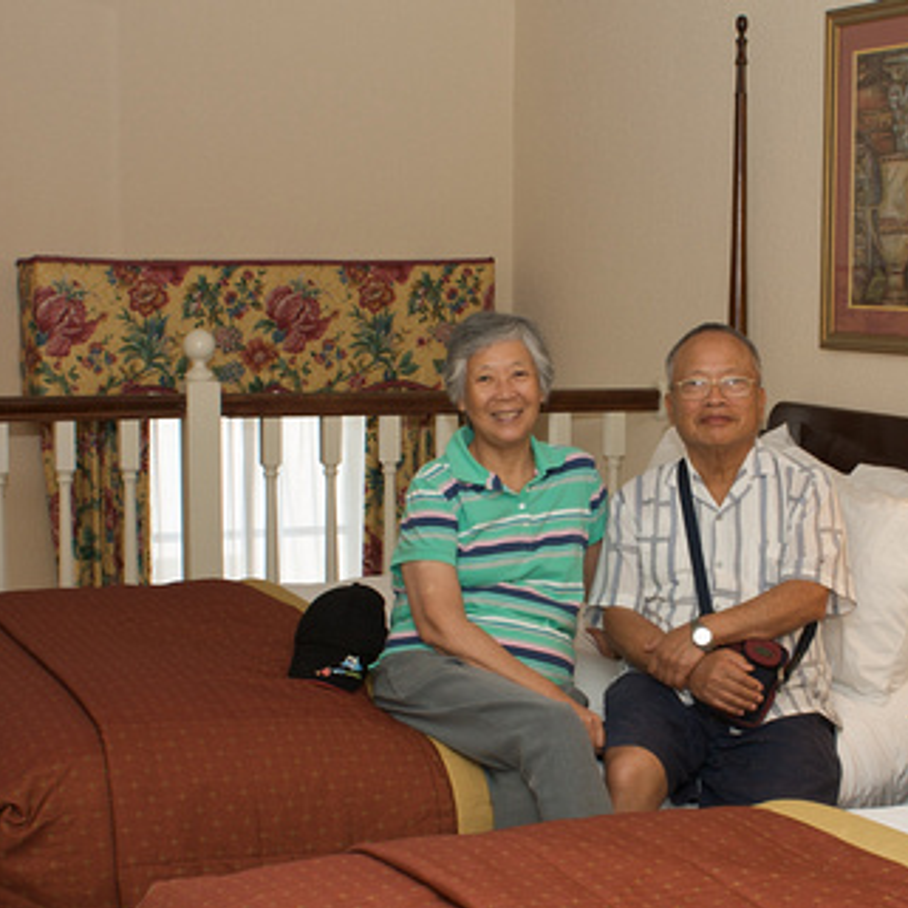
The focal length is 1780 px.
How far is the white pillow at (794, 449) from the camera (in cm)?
418.8
